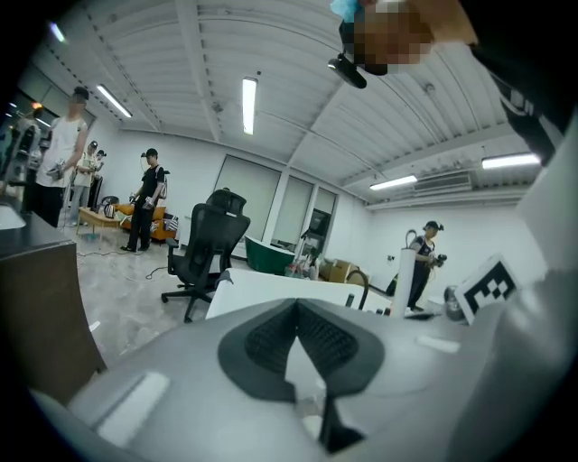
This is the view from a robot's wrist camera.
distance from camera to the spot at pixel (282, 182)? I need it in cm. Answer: Estimated at 350.0 centimetres.
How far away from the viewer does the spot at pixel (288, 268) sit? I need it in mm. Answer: That's 2297 millimetres.
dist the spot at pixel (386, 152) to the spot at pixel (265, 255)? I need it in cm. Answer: Just about 310.2 centimetres.
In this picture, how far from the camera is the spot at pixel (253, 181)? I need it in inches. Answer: The camera is 132.2 inches from the spot at pixel (253, 181).
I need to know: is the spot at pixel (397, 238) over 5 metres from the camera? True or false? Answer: False
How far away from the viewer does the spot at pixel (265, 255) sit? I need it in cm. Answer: It's roughly 269.9 centimetres from the lens.
